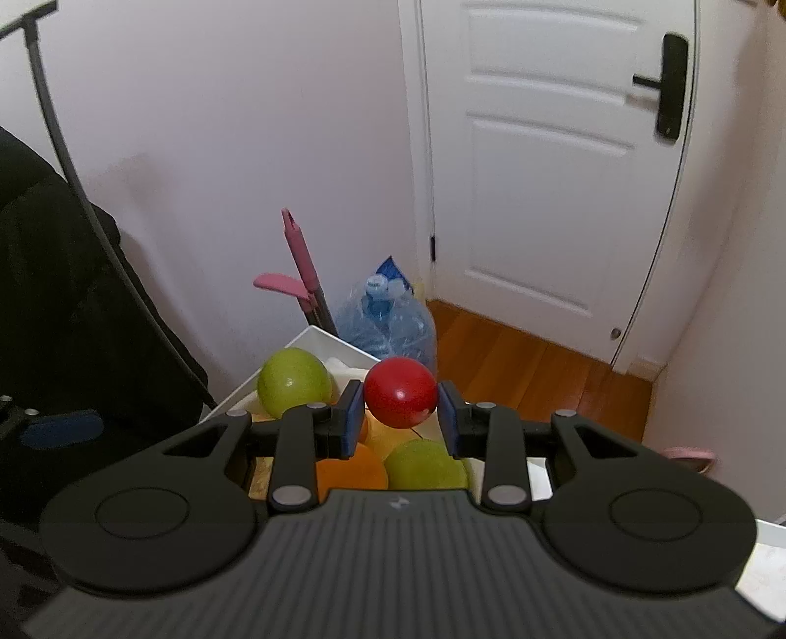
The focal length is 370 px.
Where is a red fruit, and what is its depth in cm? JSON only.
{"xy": [399, 387], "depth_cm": 13.1}
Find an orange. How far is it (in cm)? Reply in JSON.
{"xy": [361, 471], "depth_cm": 17.4}
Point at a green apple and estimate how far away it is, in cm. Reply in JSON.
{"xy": [293, 378], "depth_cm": 22.7}
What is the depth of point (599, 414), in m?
1.051
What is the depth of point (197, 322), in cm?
70.5
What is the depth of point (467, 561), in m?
0.042
